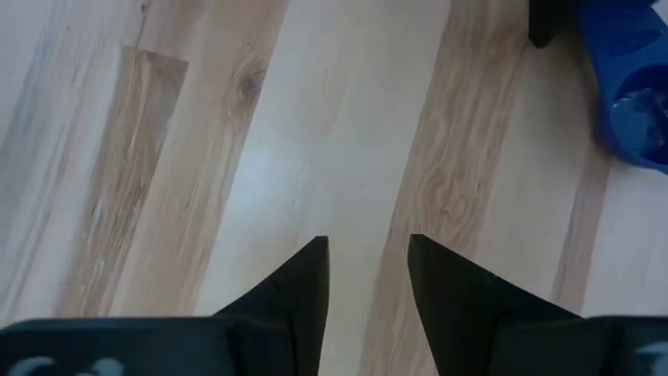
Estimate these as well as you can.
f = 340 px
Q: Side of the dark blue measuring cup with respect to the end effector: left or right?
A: The answer is right.
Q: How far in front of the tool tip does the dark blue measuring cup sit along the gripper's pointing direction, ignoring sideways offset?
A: The dark blue measuring cup is 8.5 centimeters ahead.
